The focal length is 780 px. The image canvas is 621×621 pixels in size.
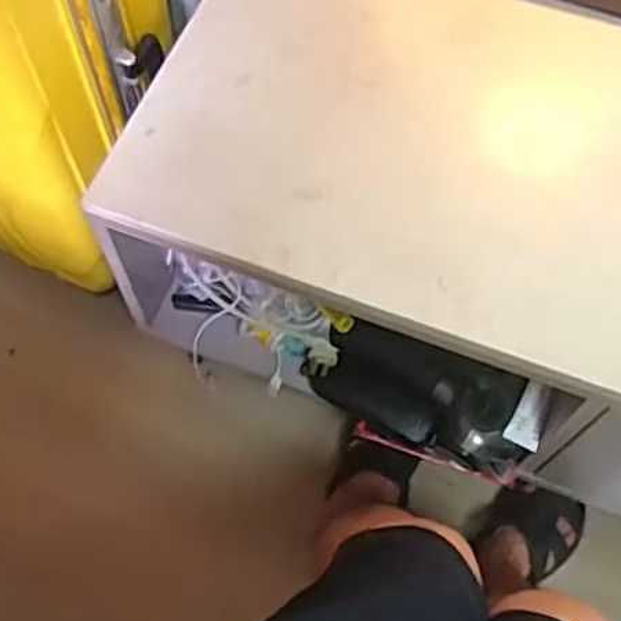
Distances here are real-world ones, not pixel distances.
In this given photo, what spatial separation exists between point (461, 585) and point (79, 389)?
64.1 cm

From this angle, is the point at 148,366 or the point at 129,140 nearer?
the point at 129,140

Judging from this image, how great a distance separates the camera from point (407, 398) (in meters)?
0.90

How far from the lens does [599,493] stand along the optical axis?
0.91 meters

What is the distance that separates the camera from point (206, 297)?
0.93 metres

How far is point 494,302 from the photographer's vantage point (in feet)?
2.23

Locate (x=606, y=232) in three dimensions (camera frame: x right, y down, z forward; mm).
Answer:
(264, -69, 719)

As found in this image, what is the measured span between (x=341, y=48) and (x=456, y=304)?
29.5 centimetres

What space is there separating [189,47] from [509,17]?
32.4cm

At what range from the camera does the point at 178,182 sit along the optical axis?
28.44 inches

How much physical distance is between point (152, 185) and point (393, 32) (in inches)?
11.46

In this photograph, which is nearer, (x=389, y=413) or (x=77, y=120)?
(x=77, y=120)

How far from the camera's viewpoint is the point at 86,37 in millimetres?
742

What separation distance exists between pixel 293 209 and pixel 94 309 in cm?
49.0

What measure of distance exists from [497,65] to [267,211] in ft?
0.90

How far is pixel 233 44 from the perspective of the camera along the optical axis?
79.6 cm

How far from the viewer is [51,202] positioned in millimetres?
866

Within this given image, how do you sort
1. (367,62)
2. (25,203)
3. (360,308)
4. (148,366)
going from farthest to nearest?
(148,366) → (25,203) → (367,62) → (360,308)

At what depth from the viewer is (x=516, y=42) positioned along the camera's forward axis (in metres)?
0.79

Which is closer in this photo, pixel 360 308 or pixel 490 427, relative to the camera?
pixel 360 308

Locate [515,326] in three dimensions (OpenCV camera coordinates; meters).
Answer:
(0.172, 0.014, 0.672)

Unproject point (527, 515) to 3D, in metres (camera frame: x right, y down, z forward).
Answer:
(0.275, 0.262, 1.009)

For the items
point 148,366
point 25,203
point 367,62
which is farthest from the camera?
point 148,366
